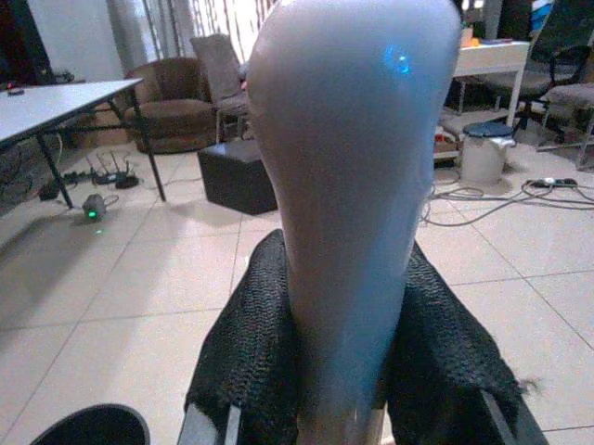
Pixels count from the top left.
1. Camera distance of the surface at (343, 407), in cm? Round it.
7 cm
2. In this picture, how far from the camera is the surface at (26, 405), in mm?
985 mm
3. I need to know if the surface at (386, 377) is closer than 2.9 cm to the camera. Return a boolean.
false
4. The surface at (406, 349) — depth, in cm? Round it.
7 cm
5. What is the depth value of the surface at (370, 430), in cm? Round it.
8 cm
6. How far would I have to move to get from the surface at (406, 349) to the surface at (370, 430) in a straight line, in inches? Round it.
1 in
